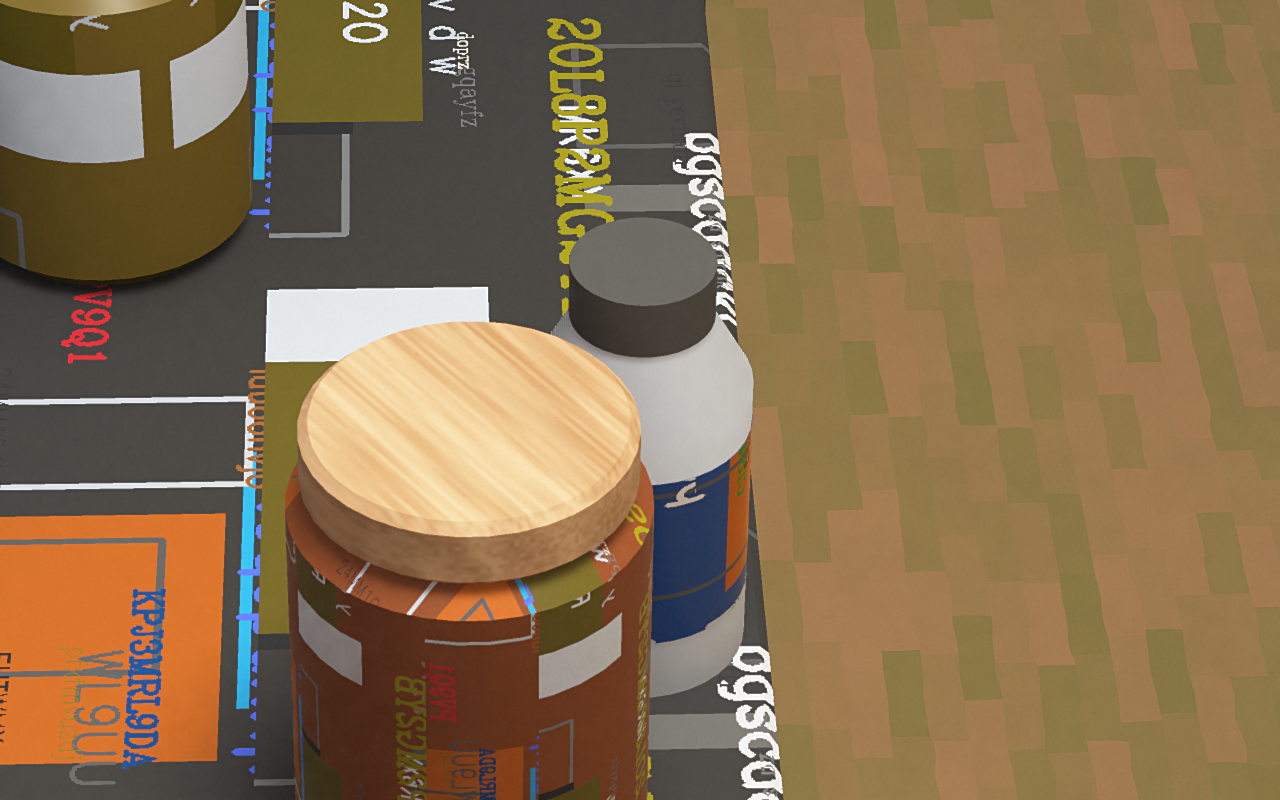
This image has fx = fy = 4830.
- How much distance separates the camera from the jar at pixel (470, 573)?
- 0.896 metres
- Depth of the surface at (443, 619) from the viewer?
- 0.900 metres
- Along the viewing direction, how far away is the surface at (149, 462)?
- 1.076 metres
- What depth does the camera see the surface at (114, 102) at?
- 1.089 metres
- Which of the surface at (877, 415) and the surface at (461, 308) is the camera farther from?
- The surface at (877, 415)
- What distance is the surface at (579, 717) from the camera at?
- 0.924 metres
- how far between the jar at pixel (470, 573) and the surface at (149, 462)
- 0.196 metres
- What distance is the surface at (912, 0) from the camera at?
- 2.616 metres
